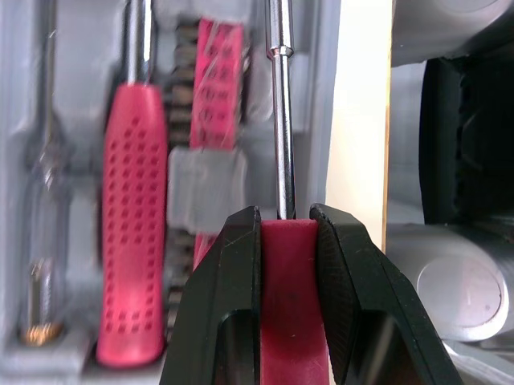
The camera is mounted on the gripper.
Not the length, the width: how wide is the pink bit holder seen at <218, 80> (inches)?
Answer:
0.7 in
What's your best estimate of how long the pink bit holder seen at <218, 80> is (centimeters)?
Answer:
4.7 cm
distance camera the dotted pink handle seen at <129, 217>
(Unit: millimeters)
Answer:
113 mm
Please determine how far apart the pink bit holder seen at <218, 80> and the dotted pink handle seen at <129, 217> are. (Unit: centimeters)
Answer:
6.0 cm
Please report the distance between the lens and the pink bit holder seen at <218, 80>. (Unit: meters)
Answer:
0.117 m
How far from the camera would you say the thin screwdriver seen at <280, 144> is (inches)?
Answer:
4.0 in
